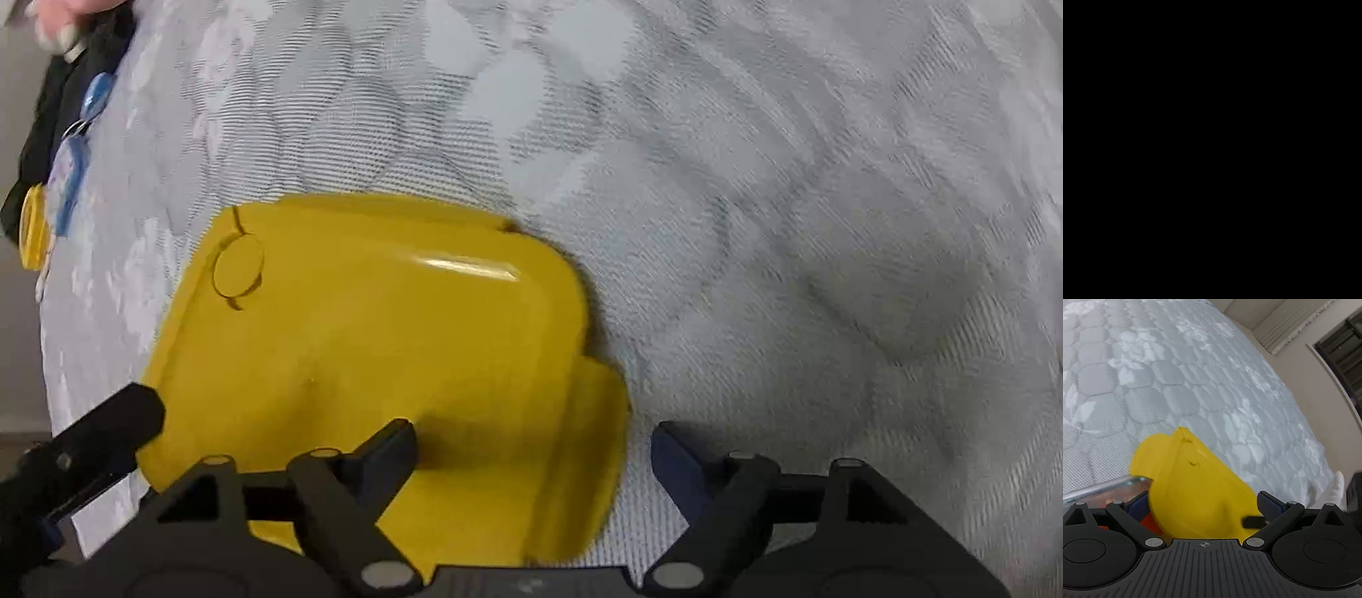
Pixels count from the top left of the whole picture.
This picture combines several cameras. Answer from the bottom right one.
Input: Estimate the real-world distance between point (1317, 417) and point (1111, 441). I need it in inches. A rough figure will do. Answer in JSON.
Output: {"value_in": 62}
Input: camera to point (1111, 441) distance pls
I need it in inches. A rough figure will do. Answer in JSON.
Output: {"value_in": 8}
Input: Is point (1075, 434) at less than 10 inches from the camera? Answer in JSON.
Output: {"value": true}
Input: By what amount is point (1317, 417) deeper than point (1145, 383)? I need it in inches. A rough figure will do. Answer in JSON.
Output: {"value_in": 41}
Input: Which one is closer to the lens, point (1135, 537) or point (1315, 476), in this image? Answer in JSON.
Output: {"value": "point (1135, 537)"}
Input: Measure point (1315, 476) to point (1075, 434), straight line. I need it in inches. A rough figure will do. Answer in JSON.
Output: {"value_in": 25}
